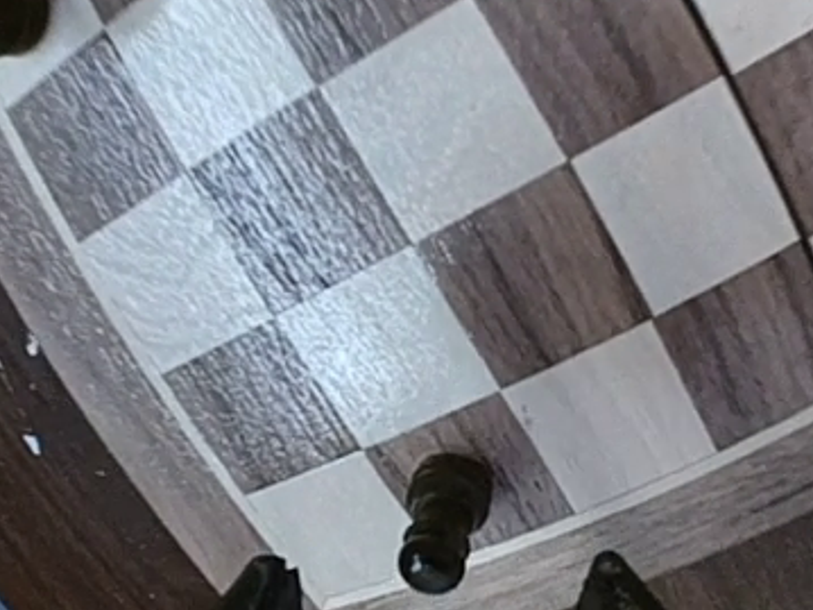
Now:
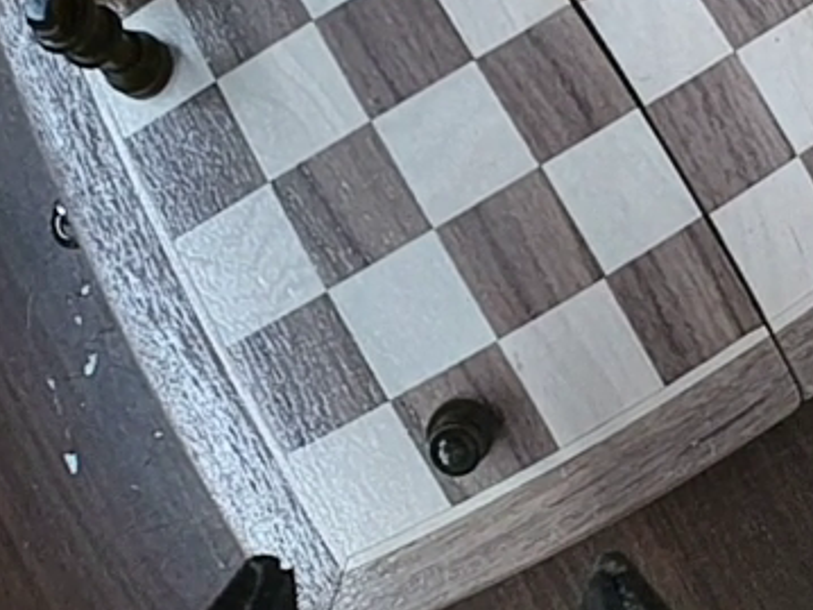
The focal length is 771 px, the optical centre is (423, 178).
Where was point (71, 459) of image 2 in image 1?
[31, 440]
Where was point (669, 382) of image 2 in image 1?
[723, 447]
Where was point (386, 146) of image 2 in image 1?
[341, 123]
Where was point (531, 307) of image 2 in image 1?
[547, 352]
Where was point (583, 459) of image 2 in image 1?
[604, 525]
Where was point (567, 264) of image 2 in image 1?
[600, 298]
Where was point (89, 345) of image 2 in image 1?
hidden
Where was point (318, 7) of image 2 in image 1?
out of view
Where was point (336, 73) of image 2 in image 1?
[265, 14]
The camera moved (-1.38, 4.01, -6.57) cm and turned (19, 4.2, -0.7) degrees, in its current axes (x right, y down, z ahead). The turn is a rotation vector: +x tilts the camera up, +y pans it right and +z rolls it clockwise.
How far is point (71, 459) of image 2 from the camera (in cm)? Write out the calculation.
Same point in image 1: (31, 440)
Lens distortion: too large to triangulate
Estimated depth ~ 21.0 cm
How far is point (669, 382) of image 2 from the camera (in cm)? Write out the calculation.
Same point in image 1: (723, 447)
Lens distortion: too large to triangulate
Estimated depth ~ 17.3 cm
